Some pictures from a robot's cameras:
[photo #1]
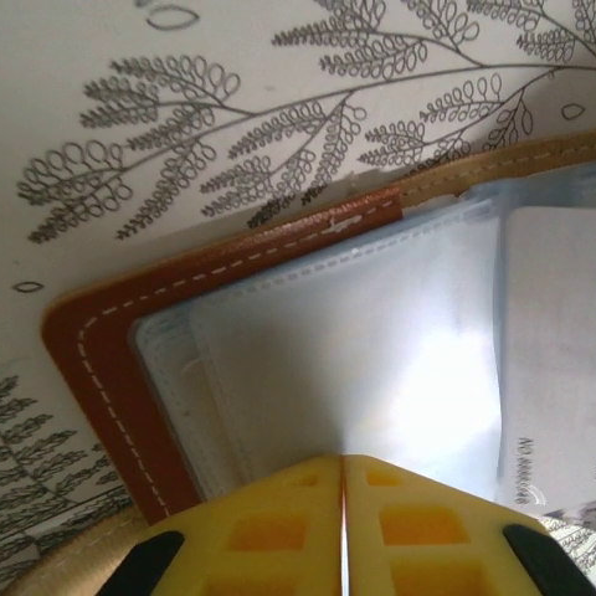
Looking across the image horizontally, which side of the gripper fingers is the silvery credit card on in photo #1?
Right
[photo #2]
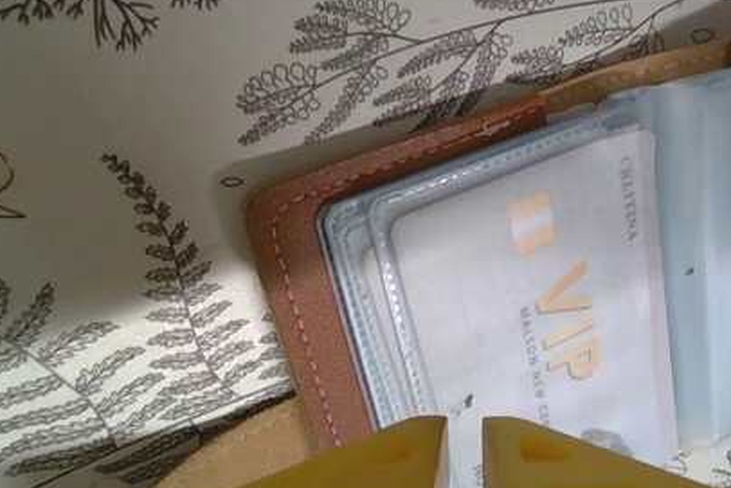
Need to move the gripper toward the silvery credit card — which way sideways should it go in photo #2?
Right
